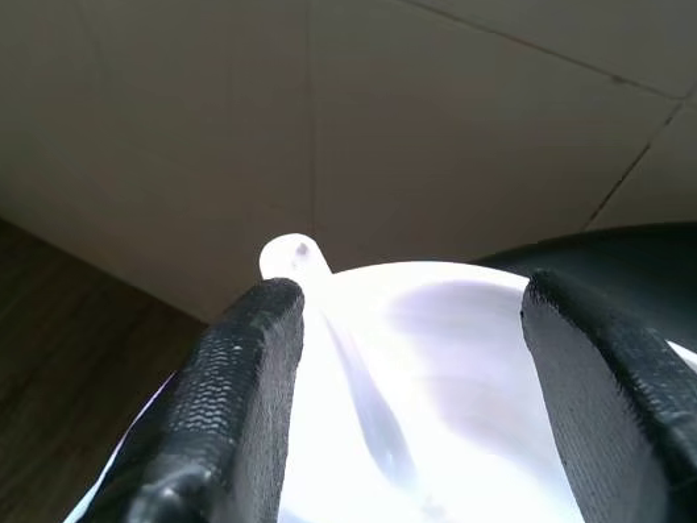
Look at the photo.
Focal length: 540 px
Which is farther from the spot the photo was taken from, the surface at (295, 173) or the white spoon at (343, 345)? surface at (295, 173)
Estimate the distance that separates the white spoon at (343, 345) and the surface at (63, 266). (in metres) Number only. 0.914
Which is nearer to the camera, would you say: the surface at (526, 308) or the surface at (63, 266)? surface at (526, 308)
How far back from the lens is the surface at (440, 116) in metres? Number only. 0.297
